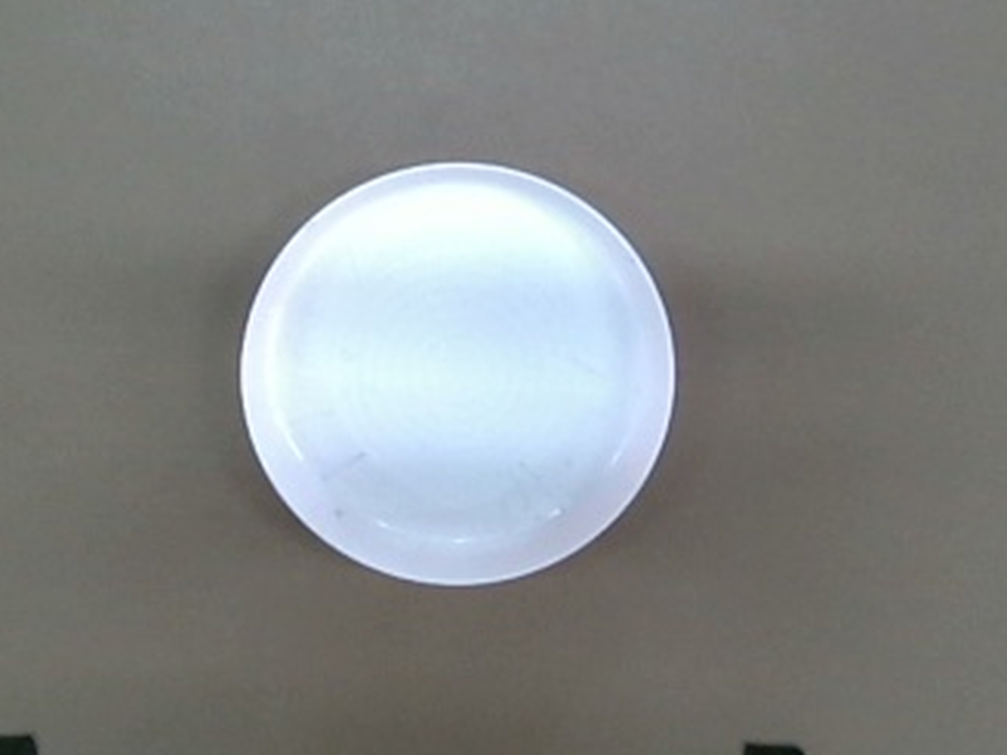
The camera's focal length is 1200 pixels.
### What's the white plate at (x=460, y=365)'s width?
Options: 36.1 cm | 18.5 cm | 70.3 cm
18.5 cm

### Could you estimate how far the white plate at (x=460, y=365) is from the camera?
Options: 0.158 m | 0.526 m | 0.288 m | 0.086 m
0.526 m

